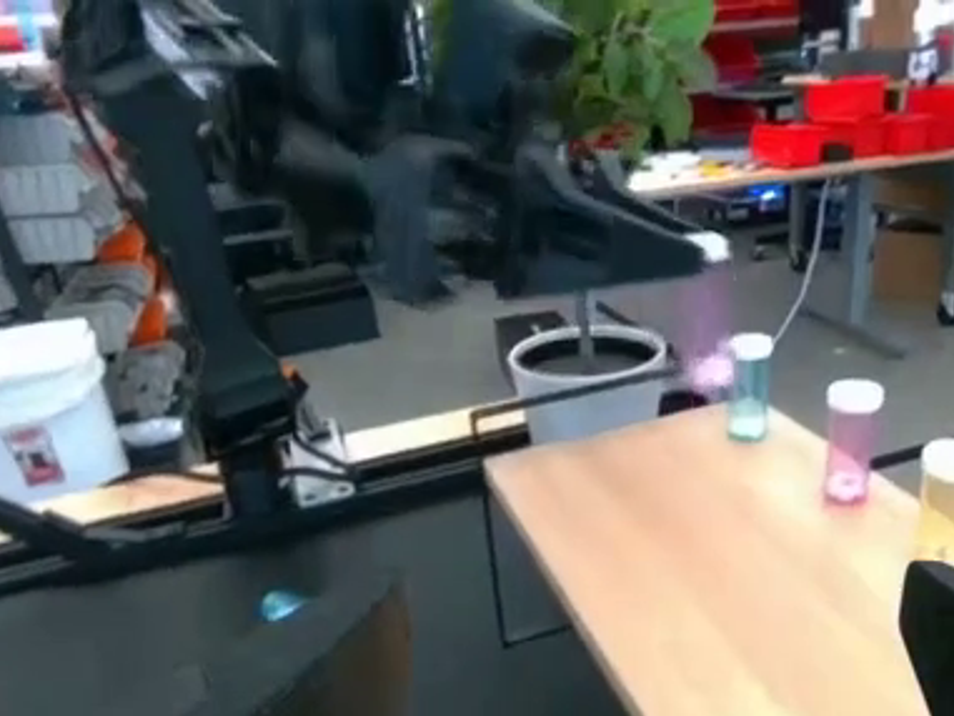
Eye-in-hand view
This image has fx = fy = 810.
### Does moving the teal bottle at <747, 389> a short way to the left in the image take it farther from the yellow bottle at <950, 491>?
yes

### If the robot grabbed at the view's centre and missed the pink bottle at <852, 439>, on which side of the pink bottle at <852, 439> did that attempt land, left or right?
left

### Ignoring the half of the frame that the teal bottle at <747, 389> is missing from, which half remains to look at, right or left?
right

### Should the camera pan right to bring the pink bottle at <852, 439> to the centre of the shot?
yes

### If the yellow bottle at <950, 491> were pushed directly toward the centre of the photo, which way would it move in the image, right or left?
left

